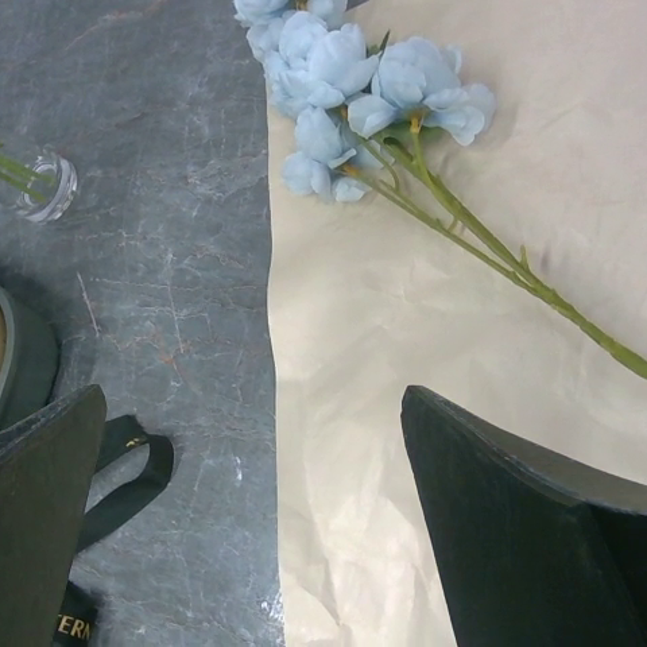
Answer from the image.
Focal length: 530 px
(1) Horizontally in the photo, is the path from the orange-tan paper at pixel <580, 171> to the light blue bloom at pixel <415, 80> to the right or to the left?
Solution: Left.
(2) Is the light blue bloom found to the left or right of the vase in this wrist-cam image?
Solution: Right.
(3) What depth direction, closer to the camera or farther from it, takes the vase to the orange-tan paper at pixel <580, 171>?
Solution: Closer.
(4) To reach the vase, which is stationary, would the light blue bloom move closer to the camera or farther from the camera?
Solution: Farther.
